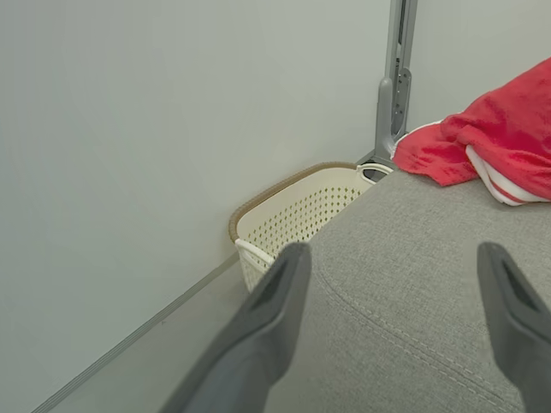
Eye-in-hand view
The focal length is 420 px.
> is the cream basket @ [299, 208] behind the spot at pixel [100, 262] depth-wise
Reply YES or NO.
YES
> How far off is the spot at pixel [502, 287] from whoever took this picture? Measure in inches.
3in
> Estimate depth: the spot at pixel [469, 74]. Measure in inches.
35in
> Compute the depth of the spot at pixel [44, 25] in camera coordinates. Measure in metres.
0.42m
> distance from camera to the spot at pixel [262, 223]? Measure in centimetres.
71cm
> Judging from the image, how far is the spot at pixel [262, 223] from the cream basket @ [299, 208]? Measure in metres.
0.09m
